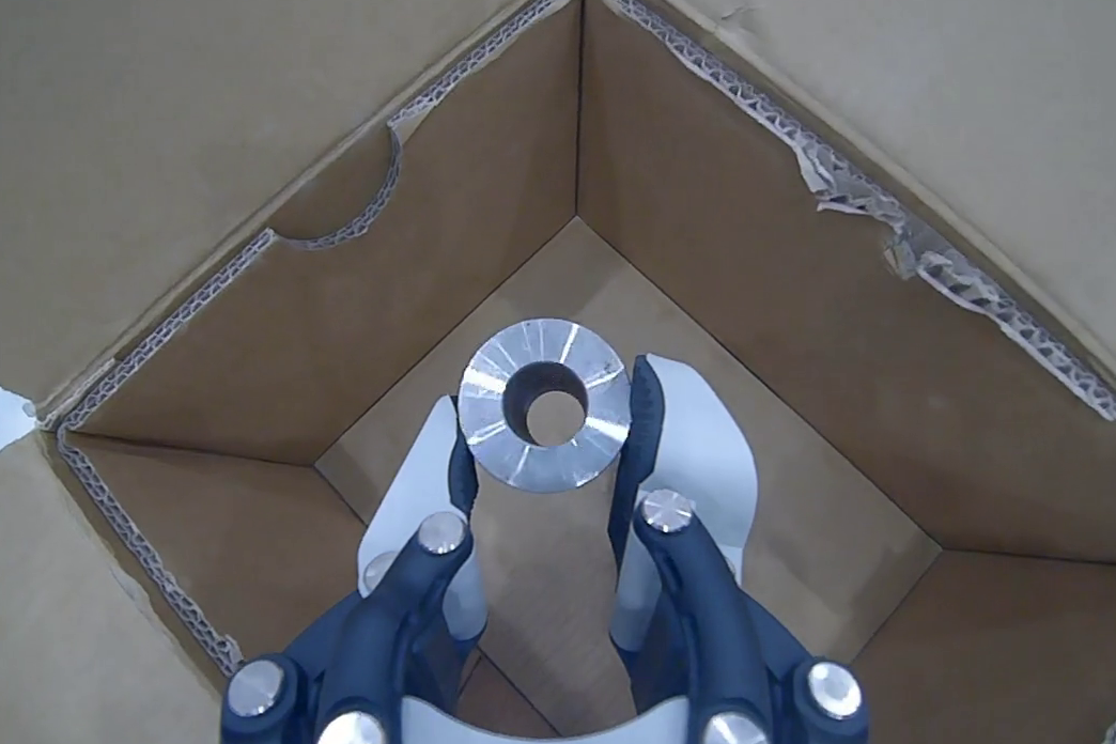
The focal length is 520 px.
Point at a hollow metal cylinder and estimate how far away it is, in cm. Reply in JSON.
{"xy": [528, 359], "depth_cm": 11.6}
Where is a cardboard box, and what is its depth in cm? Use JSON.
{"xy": [880, 120], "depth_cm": 15.2}
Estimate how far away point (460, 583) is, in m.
0.090
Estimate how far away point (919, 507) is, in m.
0.263
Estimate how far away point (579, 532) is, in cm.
28.9
